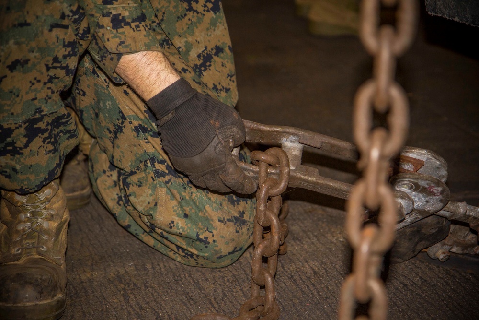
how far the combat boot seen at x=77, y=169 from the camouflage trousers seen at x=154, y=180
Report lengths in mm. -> About 242 millimeters
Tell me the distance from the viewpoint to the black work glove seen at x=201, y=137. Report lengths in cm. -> About 88.8 centimeters
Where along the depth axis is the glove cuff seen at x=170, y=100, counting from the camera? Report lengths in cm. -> About 88.8 centimeters
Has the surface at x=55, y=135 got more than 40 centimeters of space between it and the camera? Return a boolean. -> True
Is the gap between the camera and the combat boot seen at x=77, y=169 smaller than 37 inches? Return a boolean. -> False
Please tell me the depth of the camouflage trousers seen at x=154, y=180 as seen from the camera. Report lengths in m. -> About 1.024 meters
